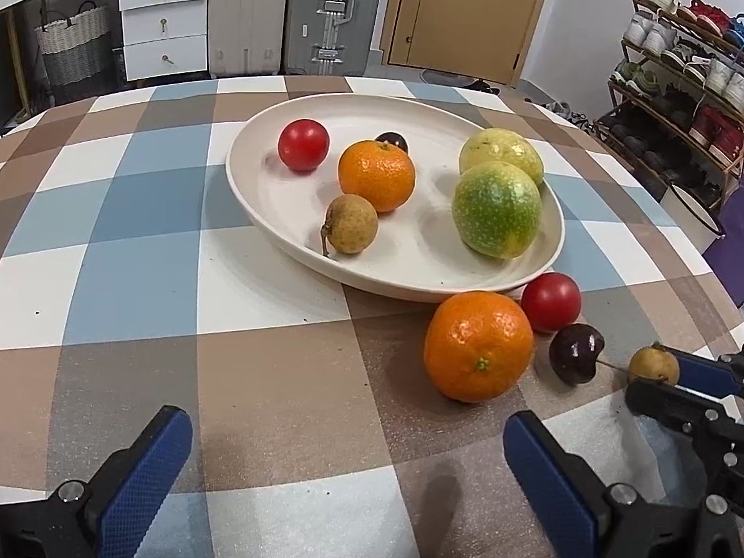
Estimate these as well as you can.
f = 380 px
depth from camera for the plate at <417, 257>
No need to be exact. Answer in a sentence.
Measured from the camera, the plate at <417, 257> is 19 centimeters away.
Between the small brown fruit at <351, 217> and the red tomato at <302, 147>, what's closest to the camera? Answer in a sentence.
Of the small brown fruit at <351, 217> and the red tomato at <302, 147>, nearest the camera position is the small brown fruit.
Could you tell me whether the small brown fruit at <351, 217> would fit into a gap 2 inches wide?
Yes.
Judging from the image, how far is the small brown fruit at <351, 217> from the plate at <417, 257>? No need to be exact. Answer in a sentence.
The straight-line distance between the small brown fruit at <351, 217> and the plate at <417, 257> is 4 centimeters.
